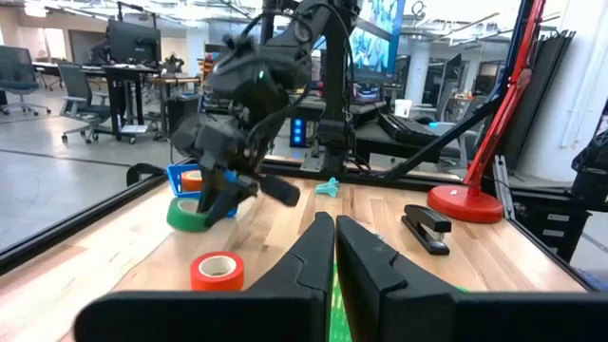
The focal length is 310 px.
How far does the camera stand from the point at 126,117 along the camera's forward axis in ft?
11.41

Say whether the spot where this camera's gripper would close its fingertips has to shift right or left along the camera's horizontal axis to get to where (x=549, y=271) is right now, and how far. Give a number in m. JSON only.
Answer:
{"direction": "right", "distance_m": 0.331}

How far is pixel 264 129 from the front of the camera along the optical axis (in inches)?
15.59

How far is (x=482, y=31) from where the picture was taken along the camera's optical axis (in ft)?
12.59

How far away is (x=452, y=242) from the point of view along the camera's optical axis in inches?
19.15

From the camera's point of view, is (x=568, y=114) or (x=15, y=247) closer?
(x=15, y=247)

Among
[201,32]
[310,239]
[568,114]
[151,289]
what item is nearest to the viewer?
[310,239]

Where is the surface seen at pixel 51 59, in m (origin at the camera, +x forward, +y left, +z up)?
(4.142, 3.470, 1.559)

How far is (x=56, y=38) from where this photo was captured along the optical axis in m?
4.07

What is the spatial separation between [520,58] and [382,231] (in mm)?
402

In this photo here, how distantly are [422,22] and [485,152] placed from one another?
12.953 ft

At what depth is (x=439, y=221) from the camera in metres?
0.45

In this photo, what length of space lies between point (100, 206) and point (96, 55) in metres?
3.67

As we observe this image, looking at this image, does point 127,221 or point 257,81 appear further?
point 127,221

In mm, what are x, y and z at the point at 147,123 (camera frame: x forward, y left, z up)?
(3637, 1889, 593)

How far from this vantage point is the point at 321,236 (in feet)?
0.28

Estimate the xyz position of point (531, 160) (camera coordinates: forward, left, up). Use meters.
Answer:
(3.379, -2.495, 0.153)

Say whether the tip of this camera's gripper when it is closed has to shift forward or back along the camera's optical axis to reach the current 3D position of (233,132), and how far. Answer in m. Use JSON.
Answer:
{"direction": "forward", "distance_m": 0.277}

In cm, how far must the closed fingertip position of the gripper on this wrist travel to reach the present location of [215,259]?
28.9

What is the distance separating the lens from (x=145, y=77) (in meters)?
3.25

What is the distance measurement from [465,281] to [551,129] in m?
3.68

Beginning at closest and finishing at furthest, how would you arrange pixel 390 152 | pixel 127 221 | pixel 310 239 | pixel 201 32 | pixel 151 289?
pixel 310 239 < pixel 151 289 < pixel 127 221 < pixel 390 152 < pixel 201 32

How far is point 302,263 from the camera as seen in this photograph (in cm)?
6.9

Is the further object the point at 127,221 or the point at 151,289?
the point at 127,221

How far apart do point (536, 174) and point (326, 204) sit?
3670 mm

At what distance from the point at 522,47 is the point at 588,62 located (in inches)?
130.92

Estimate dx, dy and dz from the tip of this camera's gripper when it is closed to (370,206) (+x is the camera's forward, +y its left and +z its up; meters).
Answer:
(0.484, -0.112, -0.044)
